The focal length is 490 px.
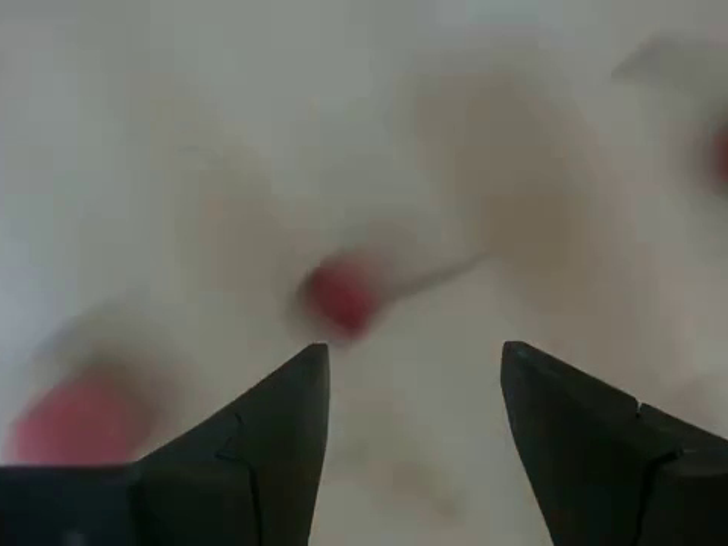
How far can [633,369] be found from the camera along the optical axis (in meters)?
0.149

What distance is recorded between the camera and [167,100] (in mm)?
132

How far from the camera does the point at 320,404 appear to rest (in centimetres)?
9.0

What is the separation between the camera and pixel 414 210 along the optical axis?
0.138 meters

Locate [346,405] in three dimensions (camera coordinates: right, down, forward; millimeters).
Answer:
(-5, 42, 155)

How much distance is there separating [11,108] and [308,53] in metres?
0.082

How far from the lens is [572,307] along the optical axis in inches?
5.69

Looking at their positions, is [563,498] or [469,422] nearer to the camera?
[563,498]

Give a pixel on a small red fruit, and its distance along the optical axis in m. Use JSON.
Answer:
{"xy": [340, 296], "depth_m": 0.135}

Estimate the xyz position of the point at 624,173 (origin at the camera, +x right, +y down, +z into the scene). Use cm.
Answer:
(7.2, -2.7, 13.4)

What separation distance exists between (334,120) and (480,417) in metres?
0.100

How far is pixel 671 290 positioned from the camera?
0.468 ft

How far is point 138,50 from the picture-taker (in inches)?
5.07

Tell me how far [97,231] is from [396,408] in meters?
0.103

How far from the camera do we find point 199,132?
0.440 feet

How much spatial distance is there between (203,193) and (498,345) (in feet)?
0.317

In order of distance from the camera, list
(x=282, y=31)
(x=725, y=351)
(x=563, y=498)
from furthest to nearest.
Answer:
1. (x=725, y=351)
2. (x=282, y=31)
3. (x=563, y=498)

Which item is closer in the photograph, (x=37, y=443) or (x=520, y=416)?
(x=520, y=416)
